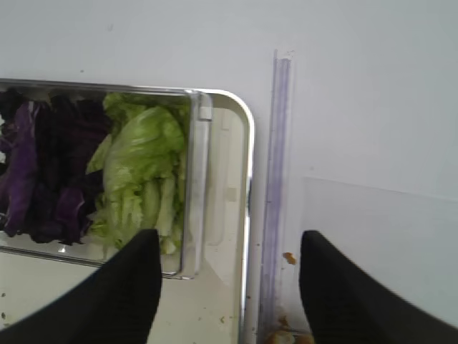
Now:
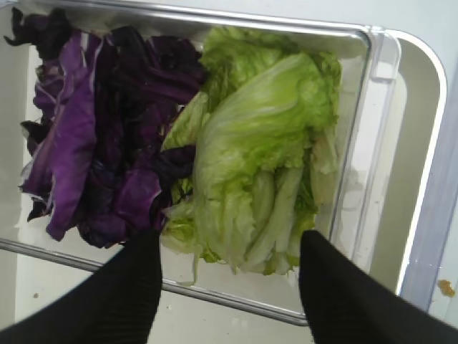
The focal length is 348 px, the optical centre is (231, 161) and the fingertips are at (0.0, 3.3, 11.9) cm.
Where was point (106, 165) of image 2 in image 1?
[46, 186]
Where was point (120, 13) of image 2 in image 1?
[55, 88]
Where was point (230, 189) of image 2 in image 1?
[125, 194]
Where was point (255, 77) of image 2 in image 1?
[130, 121]
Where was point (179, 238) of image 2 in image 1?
[100, 235]
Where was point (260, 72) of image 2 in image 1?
[134, 118]
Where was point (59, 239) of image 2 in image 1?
[12, 236]
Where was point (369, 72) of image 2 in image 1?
[194, 115]
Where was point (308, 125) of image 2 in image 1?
[171, 149]
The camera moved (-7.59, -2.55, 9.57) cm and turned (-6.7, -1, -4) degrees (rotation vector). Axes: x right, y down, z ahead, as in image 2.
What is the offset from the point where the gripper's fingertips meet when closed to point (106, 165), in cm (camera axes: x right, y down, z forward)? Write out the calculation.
Same point in image 1: (46, 186)
Lens distortion: small
Without the rotation = (46, 186) rotated by (6.7, 1, 4) degrees = (54, 133)
Parallax in x = 54 - 106 = -52 px
Pixels from centre = 54 - 231 = -177 px
Depth = (focal length · move right - pixels from centre · move ahead) / parallax = (348 · (-7.59) - (-177) · 9.57) / (-52) = (-2641.32 - (-1693.89)) / (-52) = -947.43 / (-52) = 18.2 cm
Right of the camera = (x - centre x) · depth / focal length = (106 - 231) · 18.2 / 348 = -6.5 cm
Down from the camera = (y - centre y) · depth / focal length = (165 - 161) · 18.2 / 348 = 0.2 cm
From the fingertips = (right, down, depth) - fingertips = (-6.5, 0.2, 18.2) - (0.0, 3.3, 11.9) = (-6.5, -3.1, 6.3) cm
Between the fingers? no
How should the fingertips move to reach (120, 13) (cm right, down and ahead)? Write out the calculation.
Same point in image 1: (55, 88)
Lens distortion: small
Without the rotation = (55, 88) rotated by (6.7, 1, 4) degrees = (64, 33)
Parallax in x = 64 - 120 = -56 px
Pixels from centre = 64 - 231 = -167 px
Depth = (focal length · move right - pixels from centre · move ahead) / parallax = (348 · (-7.59) - (-167) · 9.57) / (-56) = (-2641.32 - (-1598.19)) / (-56) = -1043.13 / (-56) = 18.6 cm
Right of the camera ≈ -5.8 cm
Down from the camera ≈ -7.8 cm
From the fingertips = (right, down, depth) - fingertips = (-5.8, -7.8, 18.6) - (0.0, 3.3, 11.9) = (-5.8, -11.1, 6.7) cm
Between the fingers? no
